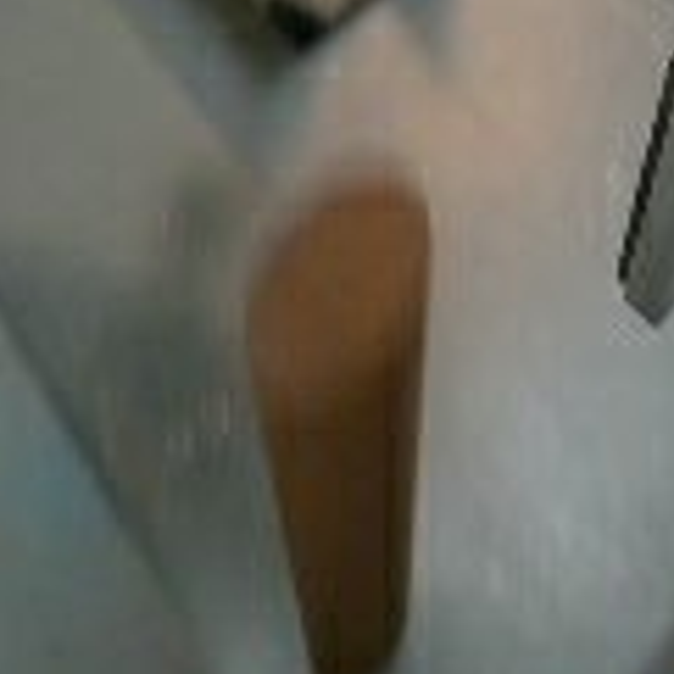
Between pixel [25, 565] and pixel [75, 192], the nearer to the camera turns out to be pixel [25, 565].
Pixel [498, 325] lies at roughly 298 mm from the camera.
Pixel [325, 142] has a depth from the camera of 329 mm.
